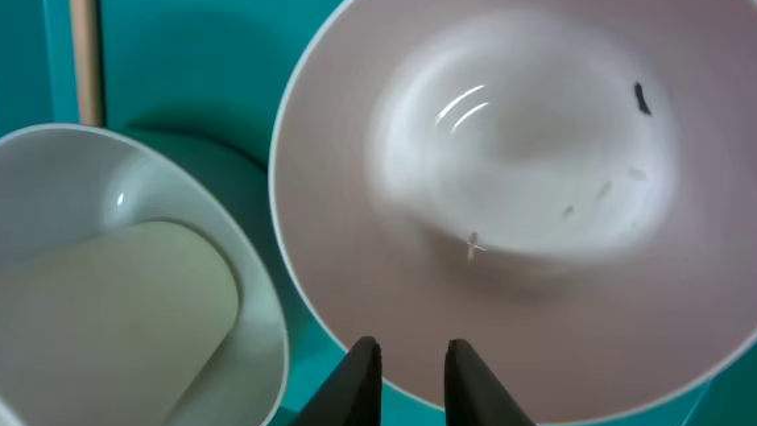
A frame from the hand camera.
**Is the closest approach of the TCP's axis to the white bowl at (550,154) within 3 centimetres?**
No

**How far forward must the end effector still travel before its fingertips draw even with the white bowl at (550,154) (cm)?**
5.7

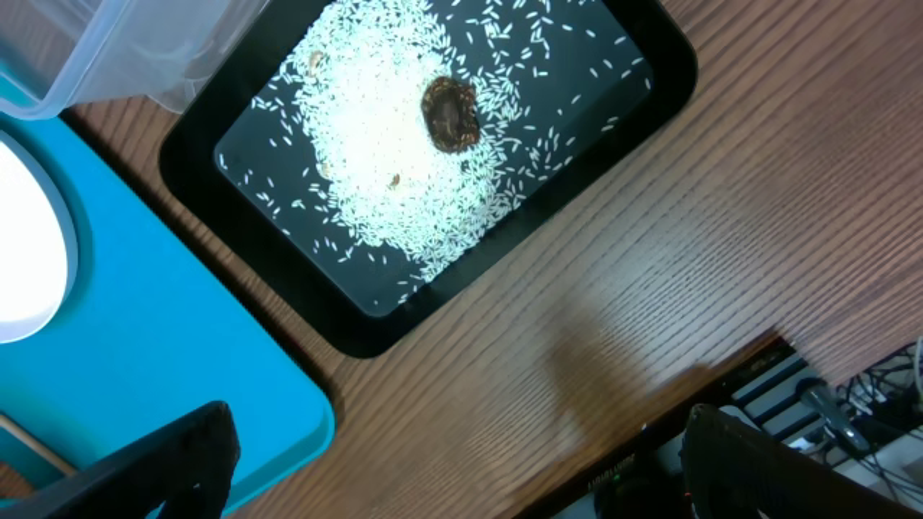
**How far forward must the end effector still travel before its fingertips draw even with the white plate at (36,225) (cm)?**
24.6

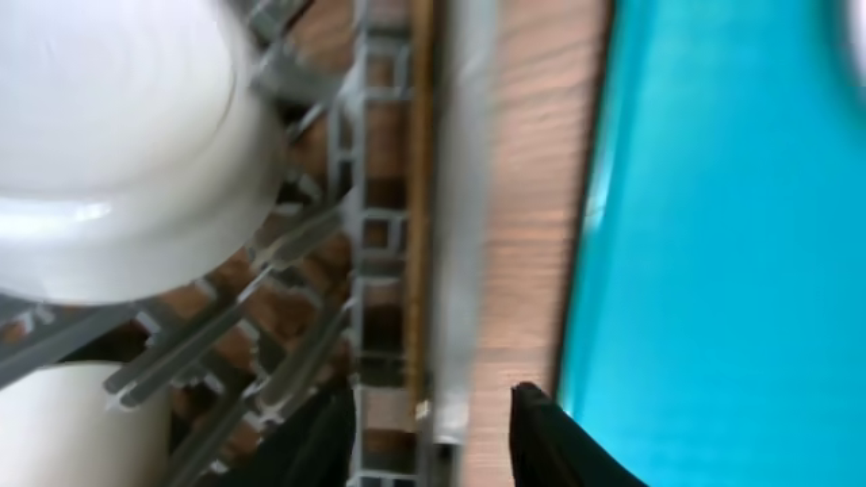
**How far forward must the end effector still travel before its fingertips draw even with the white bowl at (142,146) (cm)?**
4.7

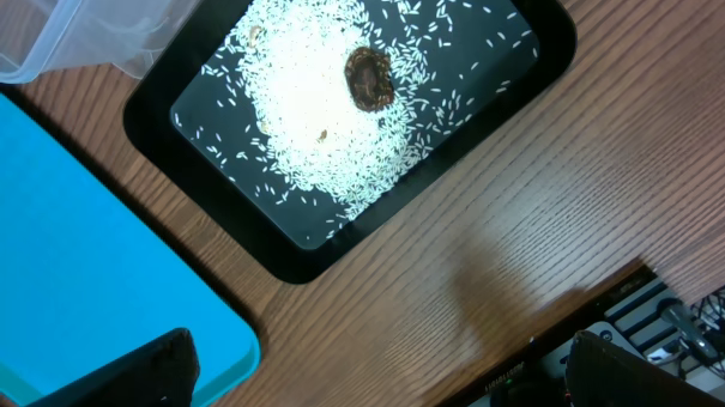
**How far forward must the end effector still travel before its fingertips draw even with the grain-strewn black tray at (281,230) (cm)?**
23.0

